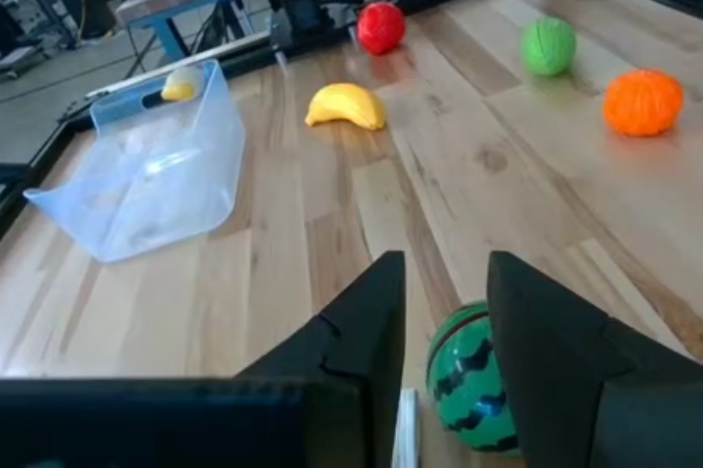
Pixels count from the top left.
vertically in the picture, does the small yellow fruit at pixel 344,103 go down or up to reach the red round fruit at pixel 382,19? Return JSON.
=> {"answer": "up"}
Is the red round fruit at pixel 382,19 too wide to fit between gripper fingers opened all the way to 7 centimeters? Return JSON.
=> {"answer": false}
